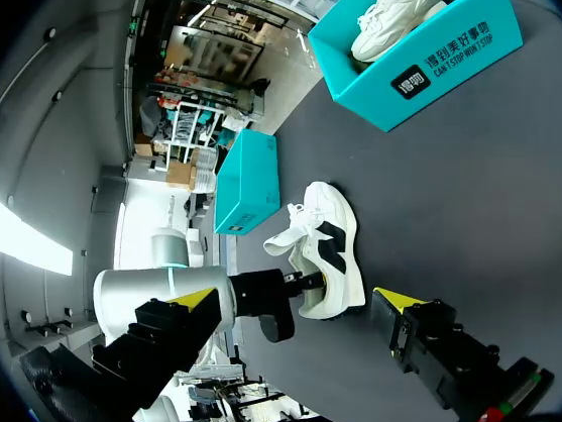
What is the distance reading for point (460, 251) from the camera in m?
0.215

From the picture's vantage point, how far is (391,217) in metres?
0.332

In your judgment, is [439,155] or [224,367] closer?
[439,155]

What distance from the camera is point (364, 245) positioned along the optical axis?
0.379 metres

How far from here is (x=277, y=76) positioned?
117.99 inches

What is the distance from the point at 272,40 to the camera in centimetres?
363.4

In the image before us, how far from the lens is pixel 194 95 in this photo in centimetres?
274.1

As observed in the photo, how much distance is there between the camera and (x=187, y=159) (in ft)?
14.394

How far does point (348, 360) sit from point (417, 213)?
13.23 inches

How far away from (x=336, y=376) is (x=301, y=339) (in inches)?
6.25

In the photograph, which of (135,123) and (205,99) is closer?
(205,99)

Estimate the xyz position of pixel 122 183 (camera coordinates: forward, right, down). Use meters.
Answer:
(4.131, -3.920, -0.690)

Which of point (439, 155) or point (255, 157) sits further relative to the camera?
point (255, 157)

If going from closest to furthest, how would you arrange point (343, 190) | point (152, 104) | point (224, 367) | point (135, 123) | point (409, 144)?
point (409, 144), point (343, 190), point (224, 367), point (152, 104), point (135, 123)

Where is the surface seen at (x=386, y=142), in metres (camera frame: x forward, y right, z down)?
(0.352, 0.199, -0.131)

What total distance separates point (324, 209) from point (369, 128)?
0.648 ft

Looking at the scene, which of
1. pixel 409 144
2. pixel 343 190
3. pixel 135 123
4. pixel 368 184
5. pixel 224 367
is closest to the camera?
pixel 409 144

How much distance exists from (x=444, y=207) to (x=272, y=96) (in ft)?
10.913

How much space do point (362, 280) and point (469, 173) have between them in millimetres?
272

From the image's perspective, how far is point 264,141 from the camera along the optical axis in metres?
0.755

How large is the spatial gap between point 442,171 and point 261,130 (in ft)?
10.443

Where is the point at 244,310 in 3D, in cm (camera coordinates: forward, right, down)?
(27.1, -5.3, 13.8)

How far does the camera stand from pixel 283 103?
8.680ft
